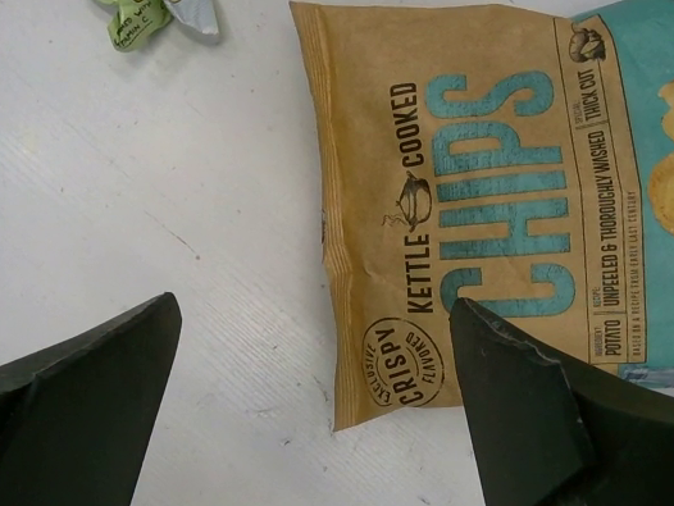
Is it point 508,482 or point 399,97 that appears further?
point 399,97

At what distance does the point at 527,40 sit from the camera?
0.723ft

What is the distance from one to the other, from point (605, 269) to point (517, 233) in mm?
36

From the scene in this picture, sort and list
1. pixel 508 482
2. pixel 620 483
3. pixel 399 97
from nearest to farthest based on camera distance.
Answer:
pixel 620 483 < pixel 508 482 < pixel 399 97

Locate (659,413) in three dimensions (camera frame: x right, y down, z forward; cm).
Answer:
(4.3, 2.1, 6.6)

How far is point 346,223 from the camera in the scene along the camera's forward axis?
9.64 inches

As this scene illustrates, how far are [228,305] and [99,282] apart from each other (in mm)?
76

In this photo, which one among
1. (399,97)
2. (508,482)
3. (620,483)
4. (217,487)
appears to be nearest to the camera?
(620,483)

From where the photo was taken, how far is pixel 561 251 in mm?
199

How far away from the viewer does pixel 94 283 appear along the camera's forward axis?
0.28 m

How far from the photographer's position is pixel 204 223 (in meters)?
0.28

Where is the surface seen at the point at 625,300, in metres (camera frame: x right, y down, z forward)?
(0.113, 0.019, 0.195)

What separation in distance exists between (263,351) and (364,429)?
0.07 m

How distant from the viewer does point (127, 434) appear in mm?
114

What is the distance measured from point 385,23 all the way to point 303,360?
0.582 ft

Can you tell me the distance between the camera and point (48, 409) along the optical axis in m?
0.08

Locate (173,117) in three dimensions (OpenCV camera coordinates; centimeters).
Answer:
(-9.2, -7.6, 28.1)

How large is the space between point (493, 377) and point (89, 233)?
9.82 inches

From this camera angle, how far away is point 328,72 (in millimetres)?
246

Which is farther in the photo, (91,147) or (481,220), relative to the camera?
(91,147)

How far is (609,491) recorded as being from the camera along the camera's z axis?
0.214 feet

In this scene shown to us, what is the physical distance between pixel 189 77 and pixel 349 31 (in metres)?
0.10

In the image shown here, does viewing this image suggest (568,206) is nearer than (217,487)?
Yes
